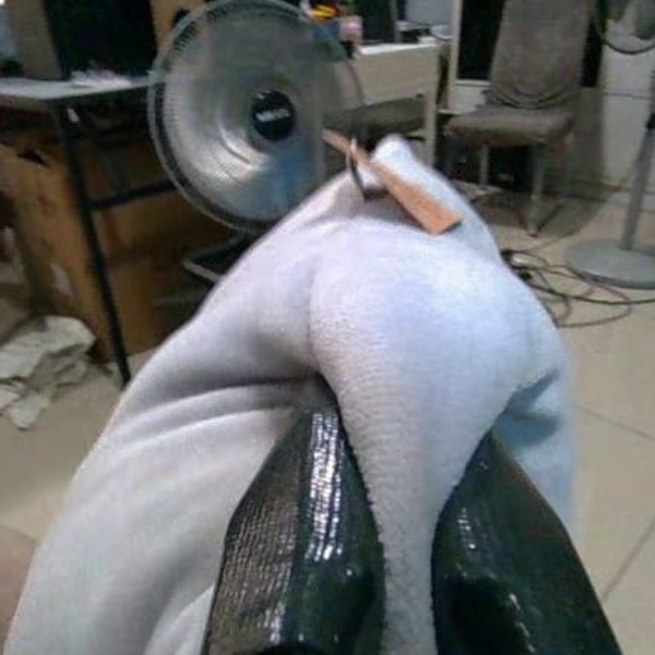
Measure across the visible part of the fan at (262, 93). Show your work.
Actual size ≈ 40.6 cm
Edge pixels: (166, 170), (333, 37)
Size in pixels = sqrt((333 - 166)^2 + (170 - 37)^2) = 213 px
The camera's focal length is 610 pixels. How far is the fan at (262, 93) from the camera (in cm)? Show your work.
Depth = focal length * actual size / size in pixels = 610 * 40.6 / 213 = 116.3 cm
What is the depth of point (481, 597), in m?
0.06
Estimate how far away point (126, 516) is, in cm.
10.0
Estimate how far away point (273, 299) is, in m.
0.11
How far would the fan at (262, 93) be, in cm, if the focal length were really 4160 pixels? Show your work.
Depth = focal length * actual size / size in pixels = 4160 * 40.6 / 213 = 792.9 cm
